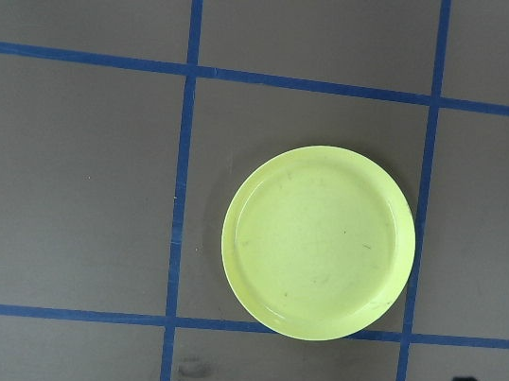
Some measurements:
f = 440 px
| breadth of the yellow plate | 187 mm |
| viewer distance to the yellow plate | 427 mm |
